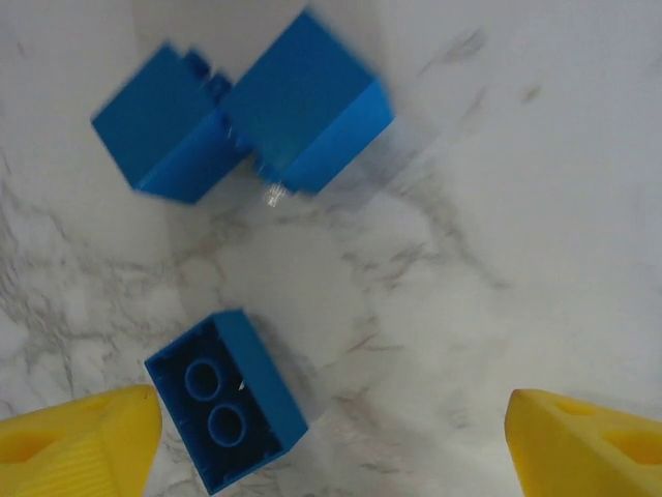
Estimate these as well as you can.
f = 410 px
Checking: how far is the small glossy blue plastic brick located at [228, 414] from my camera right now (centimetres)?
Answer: That's 13.2 centimetres.
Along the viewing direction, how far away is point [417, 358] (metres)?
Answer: It's 0.132 metres away.
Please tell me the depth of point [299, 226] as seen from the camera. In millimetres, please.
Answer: Approximately 146 millimetres.
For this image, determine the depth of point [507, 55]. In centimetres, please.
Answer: Its depth is about 12.8 centimetres.
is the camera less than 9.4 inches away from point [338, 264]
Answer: Yes.
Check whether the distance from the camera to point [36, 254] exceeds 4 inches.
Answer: Yes.
